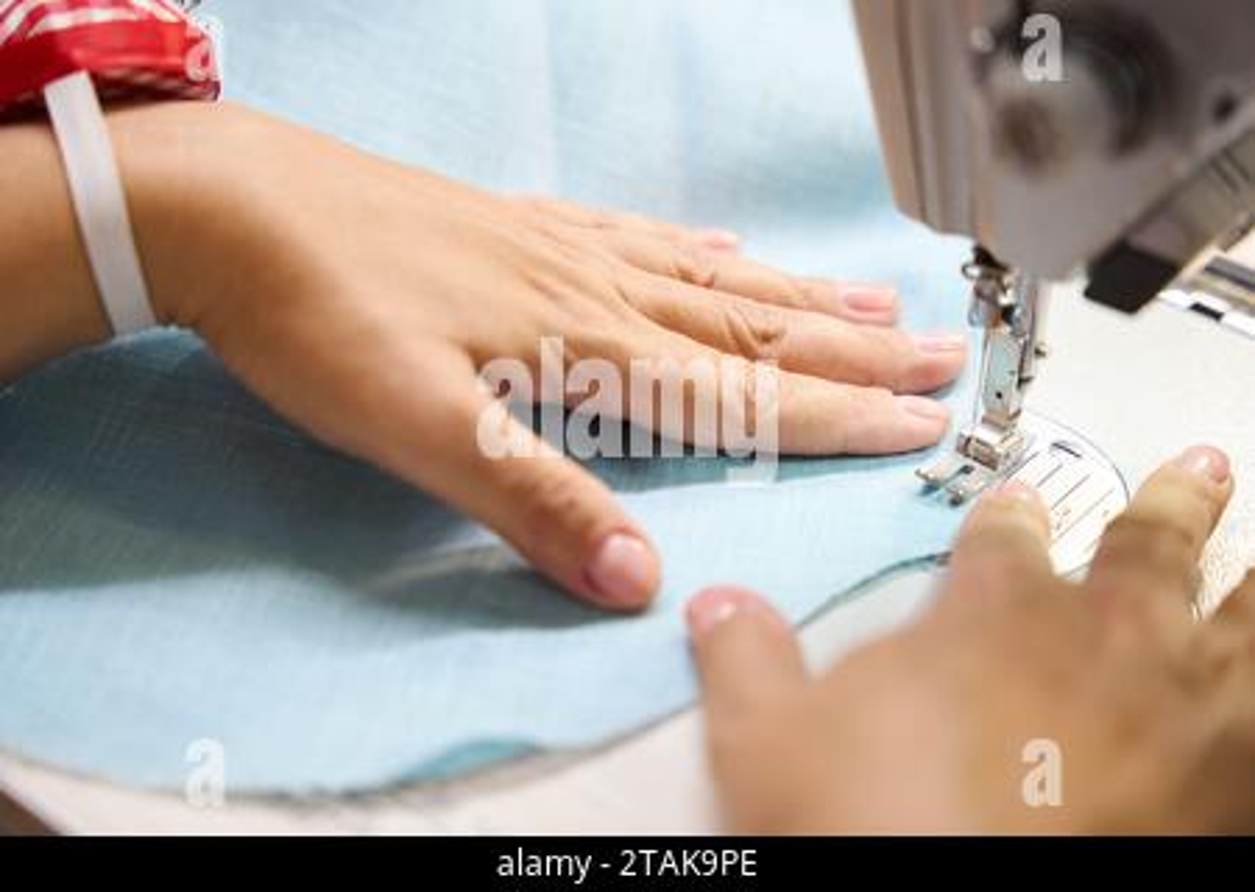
Prompt: Can you estimate how wide the white bracelet actually is? No need to be exact. Answer in a sentence.
Response: The white bracelet is approximately 1 centimeter in width.

Prompt: If I'm looking through this camera, how far away is the white bracelet? No need to be exact. Answer in a sentence.
Response: Along the camera's viewing axis, the white bracelet is 46 centimeters out.

